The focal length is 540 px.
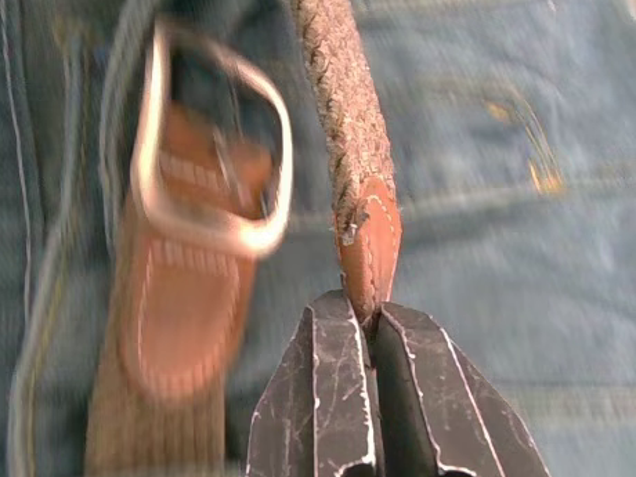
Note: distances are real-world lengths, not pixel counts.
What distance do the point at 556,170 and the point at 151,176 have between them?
0.506 feet

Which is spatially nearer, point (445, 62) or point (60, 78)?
point (60, 78)

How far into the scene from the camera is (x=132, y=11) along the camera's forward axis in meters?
0.132

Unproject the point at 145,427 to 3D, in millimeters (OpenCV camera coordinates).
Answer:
(-34, 37, 106)

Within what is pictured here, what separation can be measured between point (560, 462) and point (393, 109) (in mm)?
131

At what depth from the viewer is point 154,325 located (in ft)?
0.358

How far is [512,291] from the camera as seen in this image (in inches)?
7.23

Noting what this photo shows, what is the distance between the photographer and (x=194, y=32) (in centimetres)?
14.1

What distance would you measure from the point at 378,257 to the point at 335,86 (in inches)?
1.30

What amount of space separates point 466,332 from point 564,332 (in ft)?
0.151

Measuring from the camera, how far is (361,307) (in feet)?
0.290

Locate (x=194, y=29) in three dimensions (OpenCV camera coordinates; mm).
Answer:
(-32, -53, 141)

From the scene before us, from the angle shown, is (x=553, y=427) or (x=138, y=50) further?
(x=553, y=427)

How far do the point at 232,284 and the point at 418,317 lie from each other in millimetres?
50

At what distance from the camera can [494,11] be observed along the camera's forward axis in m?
0.207

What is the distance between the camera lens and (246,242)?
0.122m

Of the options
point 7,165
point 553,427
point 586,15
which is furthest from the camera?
point 586,15

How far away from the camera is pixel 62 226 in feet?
0.394

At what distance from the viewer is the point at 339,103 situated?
0.100m

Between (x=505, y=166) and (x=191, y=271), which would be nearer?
(x=191, y=271)

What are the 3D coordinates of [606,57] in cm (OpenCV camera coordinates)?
(12.3, -7.7, 23.1)

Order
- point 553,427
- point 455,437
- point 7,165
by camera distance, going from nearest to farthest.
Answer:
1. point 455,437
2. point 7,165
3. point 553,427

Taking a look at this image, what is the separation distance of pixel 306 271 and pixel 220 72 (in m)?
0.057
